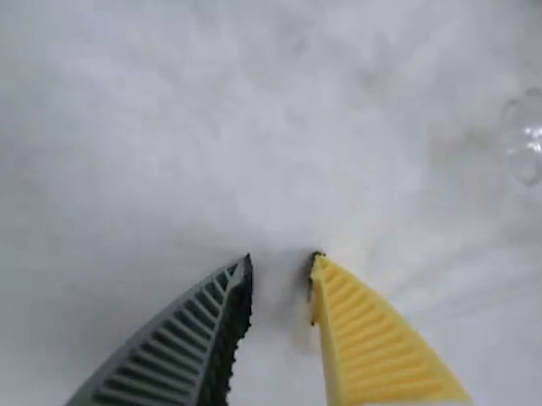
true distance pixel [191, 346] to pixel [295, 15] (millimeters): 86
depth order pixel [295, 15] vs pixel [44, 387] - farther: pixel [44, 387]
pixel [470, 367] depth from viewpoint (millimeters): 147
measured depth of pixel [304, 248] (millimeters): 136
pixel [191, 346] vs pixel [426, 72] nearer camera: pixel [191, 346]
